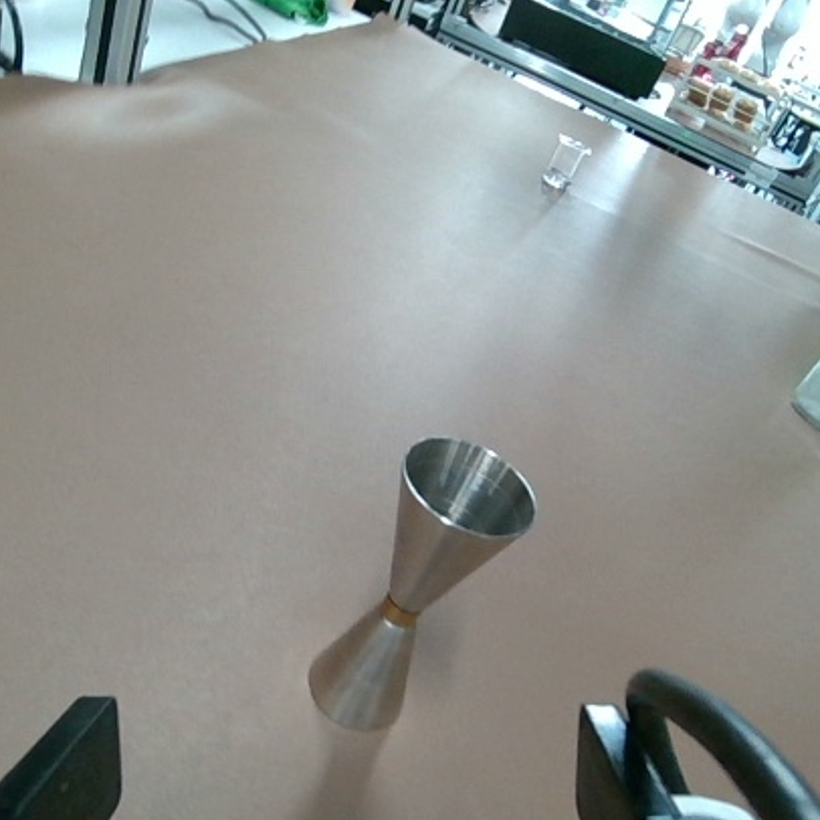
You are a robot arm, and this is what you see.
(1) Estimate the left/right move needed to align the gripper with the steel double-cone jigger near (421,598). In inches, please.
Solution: right 0.7 inches
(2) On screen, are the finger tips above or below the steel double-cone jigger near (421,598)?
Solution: below
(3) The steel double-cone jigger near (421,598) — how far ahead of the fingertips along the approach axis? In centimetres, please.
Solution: 11.6 centimetres
